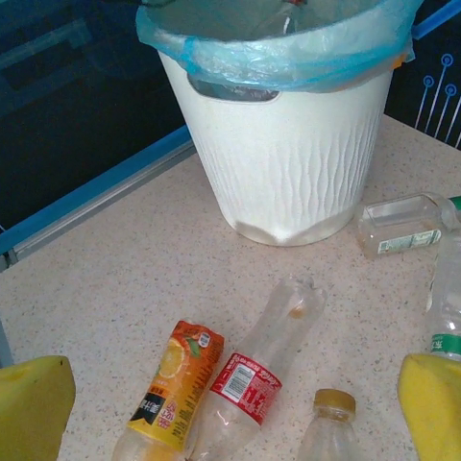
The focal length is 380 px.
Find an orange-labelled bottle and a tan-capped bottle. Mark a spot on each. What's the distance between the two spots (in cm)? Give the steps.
Orange-labelled bottle: pixel (171, 383), depth ≈ 38.0 cm
Tan-capped bottle: pixel (333, 413), depth ≈ 35.5 cm
Offset across the image ≈ 15.9 cm
Depth offset = 38.0 - 35.5 = 2.5 cm
Distance = √(offset across the image² + depth offset²) = √(15.9² + 2.5²) = 16.1 cm
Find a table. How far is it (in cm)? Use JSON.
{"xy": [112, 268], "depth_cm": 55.9}
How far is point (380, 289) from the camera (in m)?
0.464
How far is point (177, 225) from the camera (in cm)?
58.9
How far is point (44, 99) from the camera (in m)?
0.582
